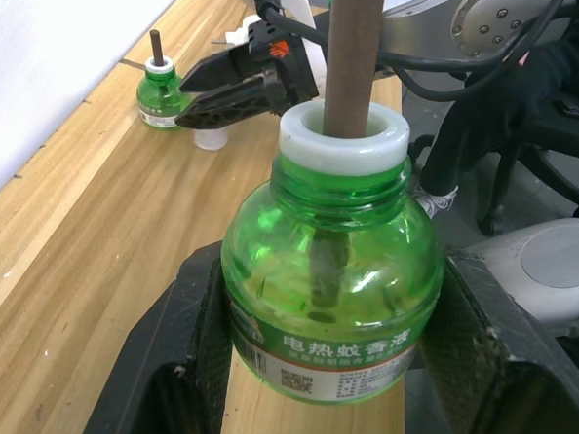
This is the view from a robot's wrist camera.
Operator: Of the two, pixel column 82, row 396 and pixel column 279, row 216, which one is farther back?
Robot: Pixel column 82, row 396
Operator: Compute the depth of pixel column 10, row 202 in camera coordinates. No need to be exact. Spell it out.
Robot: Two hundred sixty-two millimetres
Operator: hey which is further back, pixel column 219, row 33 or the green liquid bottle at column 330, row 277
Robot: Pixel column 219, row 33
Operator: How far back from the lens is pixel column 213, row 260? No need to be exact. Spell it out.
Robot: Seventy-eight millimetres
Operator: Distance from camera to pixel column 318, row 421: does it exceed 400 millimetres? True or false?
Robot: False
Operator: Estimate how far from the lens pixel column 47, row 1 is. No need to be exact. Spell it out.
Robot: Two hundred seventy-eight millimetres
Operator: I'd like to know the distance between pixel column 10, row 202 and the green liquid bottle at column 330, row 277. No need to be exact. Spell it out.
Robot: Two hundred eighty-one millimetres
